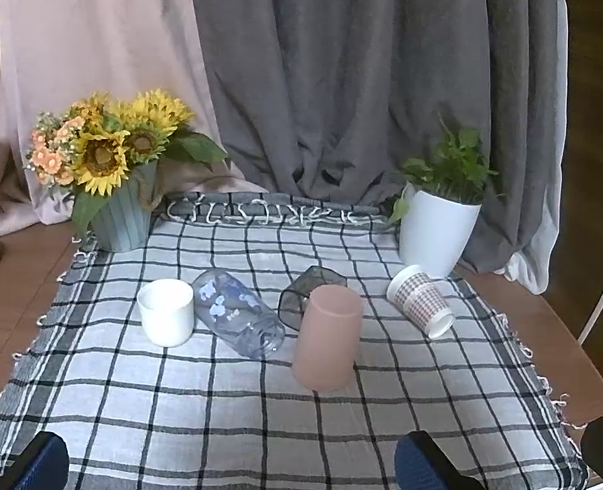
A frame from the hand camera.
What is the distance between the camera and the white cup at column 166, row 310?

16.9 inches

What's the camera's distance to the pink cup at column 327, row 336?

15.9 inches

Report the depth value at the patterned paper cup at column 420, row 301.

21.5 inches

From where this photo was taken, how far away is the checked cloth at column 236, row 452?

13.6 inches

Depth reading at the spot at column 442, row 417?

16.5 inches

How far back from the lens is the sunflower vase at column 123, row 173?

19.7 inches

